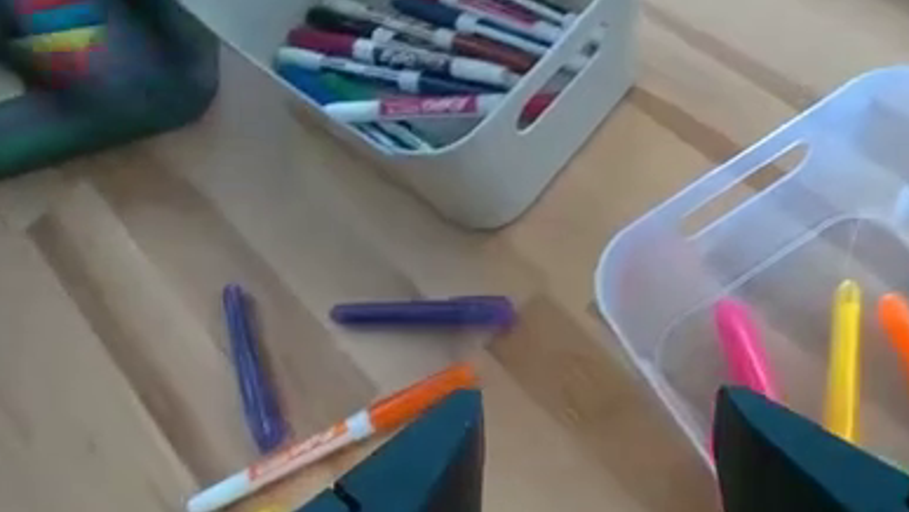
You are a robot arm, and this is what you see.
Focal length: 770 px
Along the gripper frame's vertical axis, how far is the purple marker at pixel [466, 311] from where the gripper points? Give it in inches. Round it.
In the gripper's frame, the vertical correction needed to align with the purple marker at pixel [466, 311] is 3 inches down.

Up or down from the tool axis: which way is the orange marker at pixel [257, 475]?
For pointing at the orange marker at pixel [257, 475], the required vertical shift in gripper coordinates is down.

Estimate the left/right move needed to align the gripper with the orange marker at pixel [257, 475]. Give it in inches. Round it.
My estimate is 5 inches to the left.

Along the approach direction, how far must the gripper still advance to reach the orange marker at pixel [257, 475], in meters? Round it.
Estimated 0.18 meters.

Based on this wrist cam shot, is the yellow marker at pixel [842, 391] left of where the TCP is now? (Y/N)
N

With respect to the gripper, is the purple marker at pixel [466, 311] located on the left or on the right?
The answer is left.

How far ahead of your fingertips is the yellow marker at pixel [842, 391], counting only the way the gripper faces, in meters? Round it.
0.16 meters ahead.

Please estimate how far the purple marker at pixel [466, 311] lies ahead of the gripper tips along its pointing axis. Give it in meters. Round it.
Around 0.22 meters forward.

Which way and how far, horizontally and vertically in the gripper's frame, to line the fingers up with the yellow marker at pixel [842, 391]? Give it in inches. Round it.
Move 4 inches to the right and 3 inches down.

